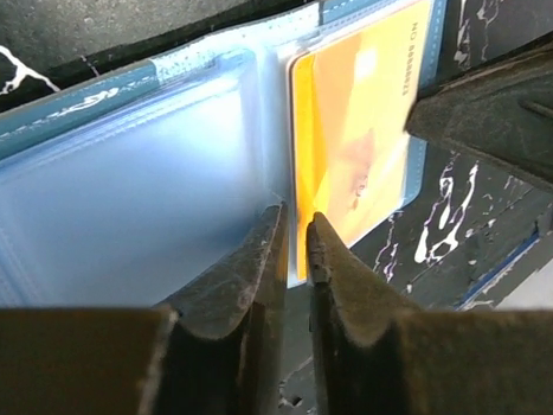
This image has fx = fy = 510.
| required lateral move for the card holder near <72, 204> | left |
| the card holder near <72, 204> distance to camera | 10.8 centimeters |
